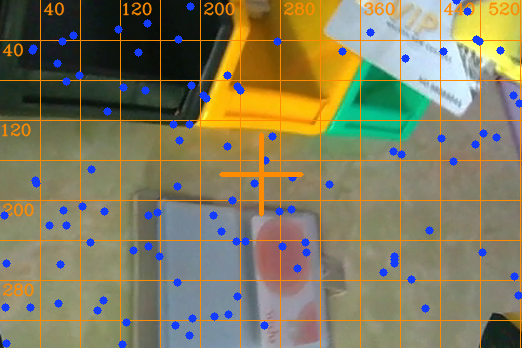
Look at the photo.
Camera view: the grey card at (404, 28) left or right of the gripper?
Right
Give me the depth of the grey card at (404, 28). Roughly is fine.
0.26 metres
